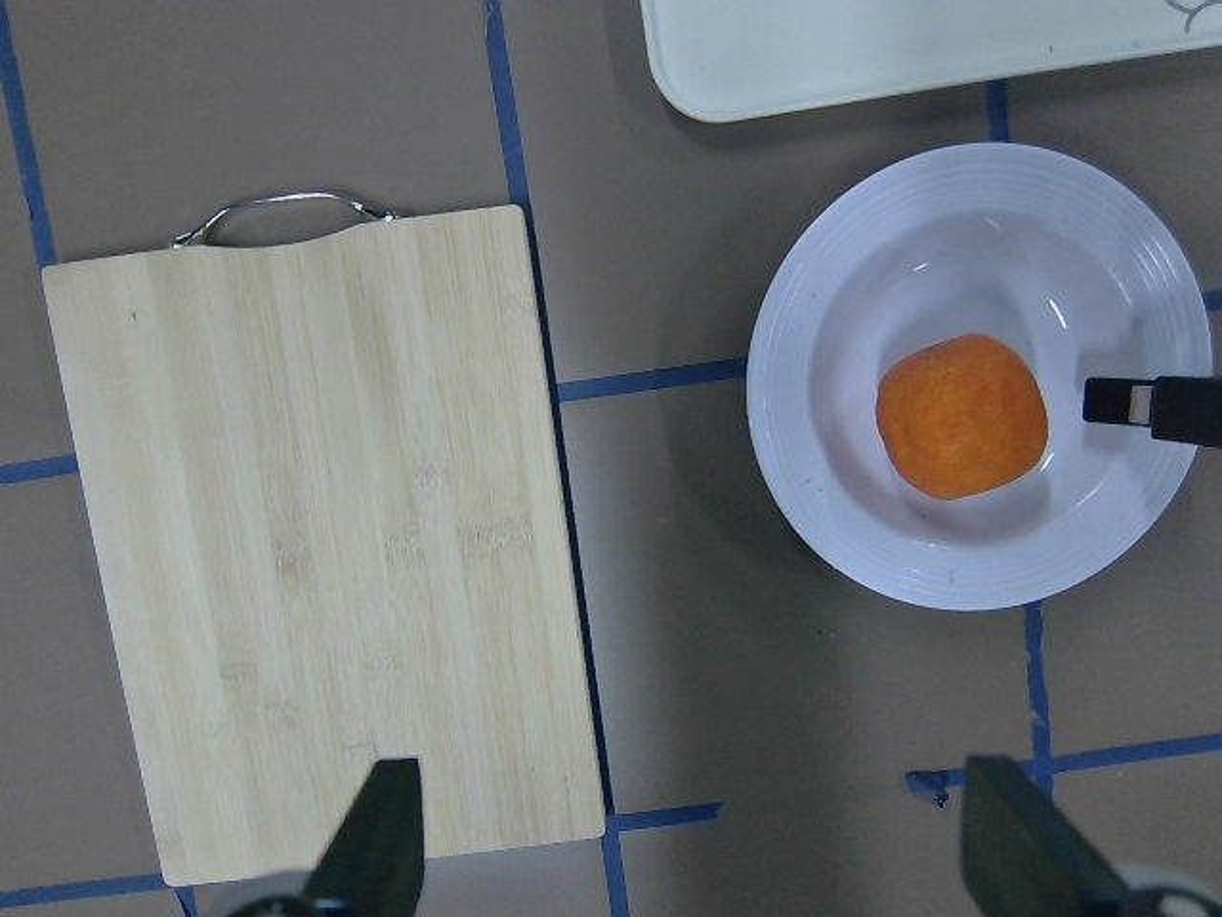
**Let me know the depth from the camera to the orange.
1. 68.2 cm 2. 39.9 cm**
2.

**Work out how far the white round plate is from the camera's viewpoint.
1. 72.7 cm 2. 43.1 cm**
2.

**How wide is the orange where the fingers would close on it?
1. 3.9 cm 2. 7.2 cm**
2.

